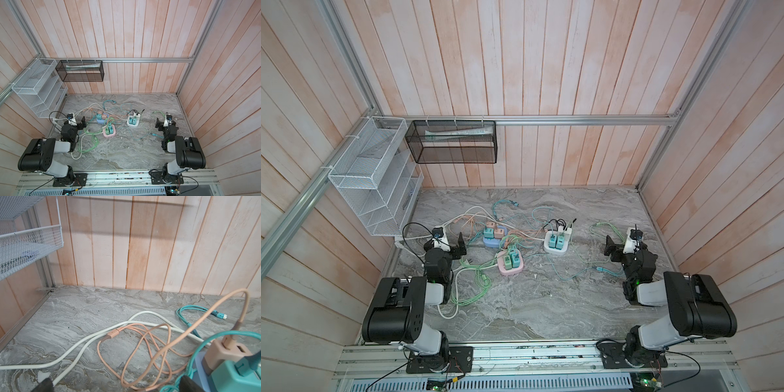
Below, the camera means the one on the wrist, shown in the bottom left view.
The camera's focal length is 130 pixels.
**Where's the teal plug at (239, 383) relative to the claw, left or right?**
right

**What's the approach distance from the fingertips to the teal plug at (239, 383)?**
2.8 cm

